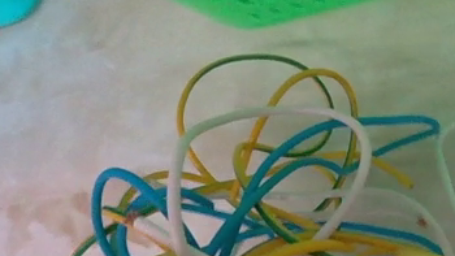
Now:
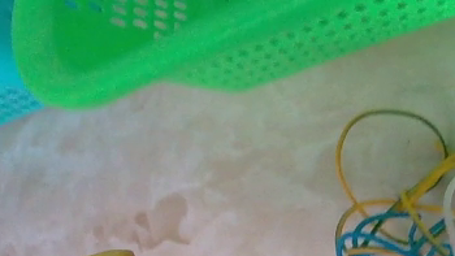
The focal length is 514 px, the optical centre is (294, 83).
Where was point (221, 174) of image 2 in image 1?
[211, 148]
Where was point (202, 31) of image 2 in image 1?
out of view
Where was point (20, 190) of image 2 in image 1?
out of view
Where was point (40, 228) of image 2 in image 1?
out of view
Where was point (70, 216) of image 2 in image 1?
out of view
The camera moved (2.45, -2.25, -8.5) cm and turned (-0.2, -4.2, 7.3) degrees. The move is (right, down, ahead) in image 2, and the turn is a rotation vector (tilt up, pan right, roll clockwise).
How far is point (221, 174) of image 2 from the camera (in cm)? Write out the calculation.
Same point in image 1: (211, 148)
Lens distortion: small
With the camera's turn undone = (211, 148) rotated by (0.2, 4.2, -7.3) degrees = (258, 153)
Shift in x = 258 - 221 = 37 px
Pixels from centre = 258 - 294 = -36 px
Depth = (focal length * move right - pixels from centre * move ahead) / shift = (514 * 2.45 - (-36) * (-8.5)) / 37 = (1259.3 - 306) / 37 = 953.3 / 37 = 25.8 cm
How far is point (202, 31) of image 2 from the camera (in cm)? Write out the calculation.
Same point in image 1: out of view, so can't triangulate
Estimated depth: about 15.6 cm
